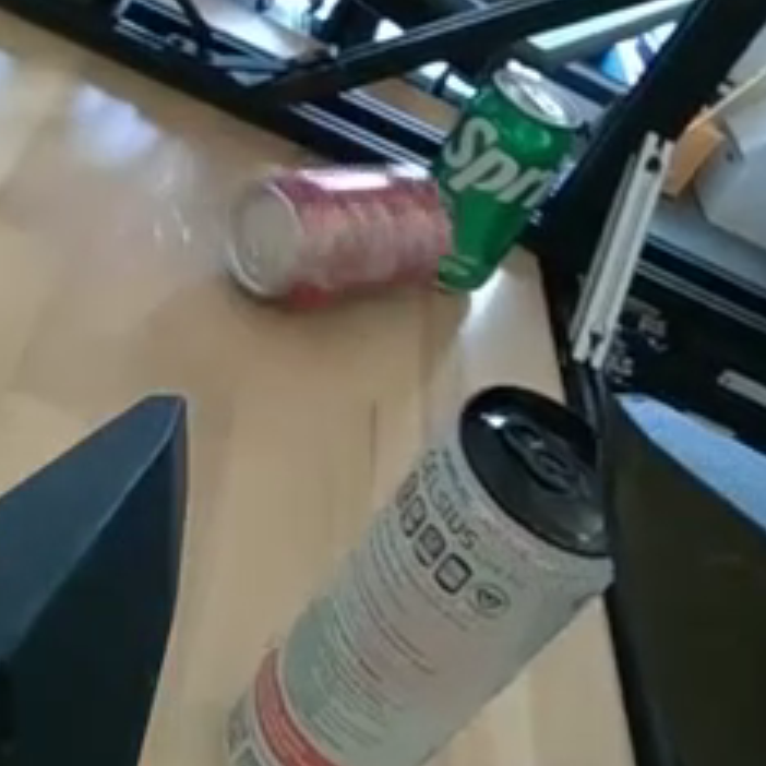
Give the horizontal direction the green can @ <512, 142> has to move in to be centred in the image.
left

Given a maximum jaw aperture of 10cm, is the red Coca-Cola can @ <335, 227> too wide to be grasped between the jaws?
no

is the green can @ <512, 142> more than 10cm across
no

